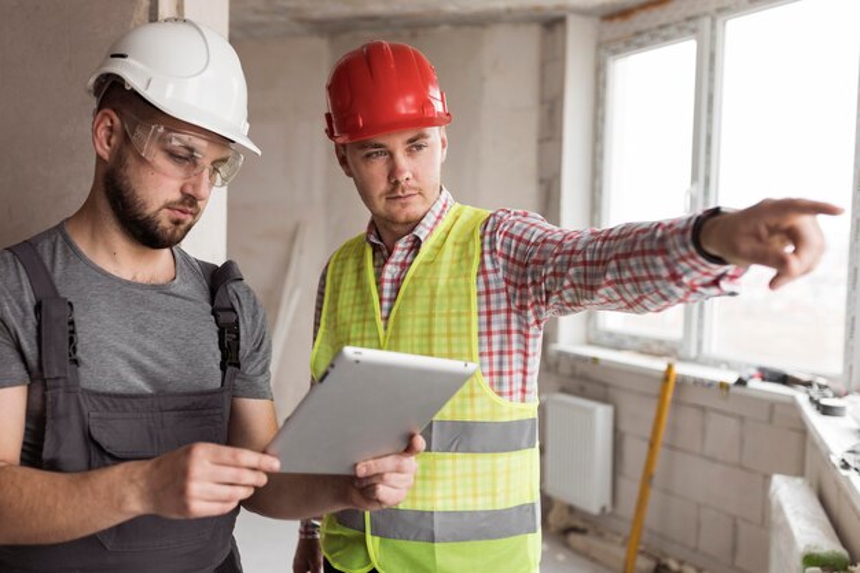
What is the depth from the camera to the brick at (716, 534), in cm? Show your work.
Edges: (701, 507), (730, 562)
Actual span across the view ≈ 29.3 cm
Span in pixels = √((730 - 701)² + (562 - 507)²) = 62 px
Focal length ≈ 770 px
Depth = focal length × actual span / span in pixels = 770 × 29.3 / 62 = 363.9 cm
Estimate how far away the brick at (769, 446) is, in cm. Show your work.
Edges: (741, 446), (804, 446)
Actual span across the view ≈ 26.9 cm
Span in pixels = 804 - 741 = 63 px
Depth = focal length × actual span / span in pixels = 770 × 26.9 / 63 = 328.8 cm
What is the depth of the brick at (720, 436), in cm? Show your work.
Edges: (722, 413), (723, 461)
Actual span across the view ≈ 21.9 cm
Span in pixels = √((723 - 722)² + (461 - 413)²) = 48 px
Depth = focal length × actual span / span in pixels = 770 × 21.9 / 48 = 351.3 cm
